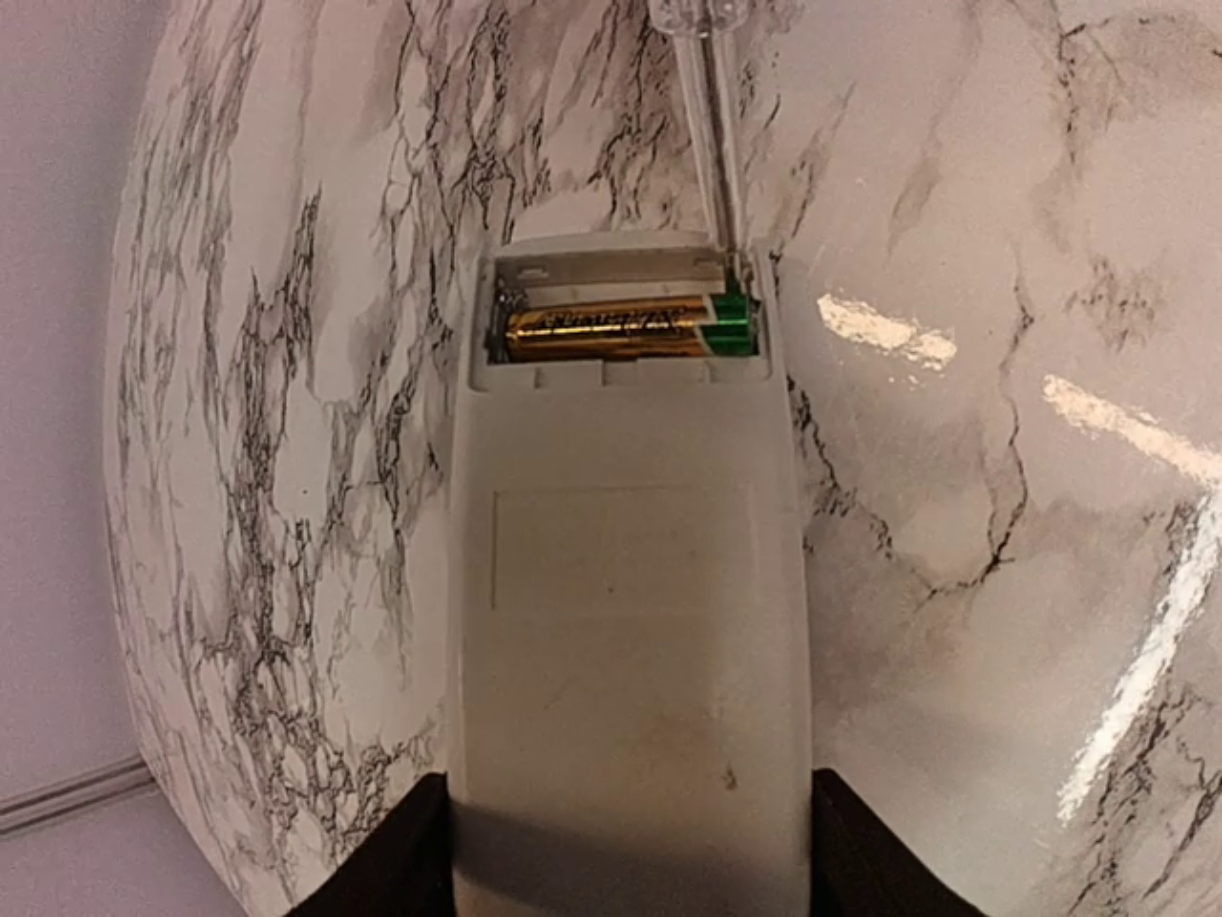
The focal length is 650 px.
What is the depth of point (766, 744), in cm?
8.1
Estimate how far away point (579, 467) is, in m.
0.094
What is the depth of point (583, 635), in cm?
8.7
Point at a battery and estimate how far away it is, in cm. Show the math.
Position in the image: (676, 325)
Edge pixels: (506, 331), (752, 324)
Size in the image = sqrt((752 - 506)^2 + (331 - 324)^2) = 246 px
Actual size ≈ 4.1 cm
Distance = focal length * actual size / size in the image = 650 * 4.1 / 246 = 10.8 cm
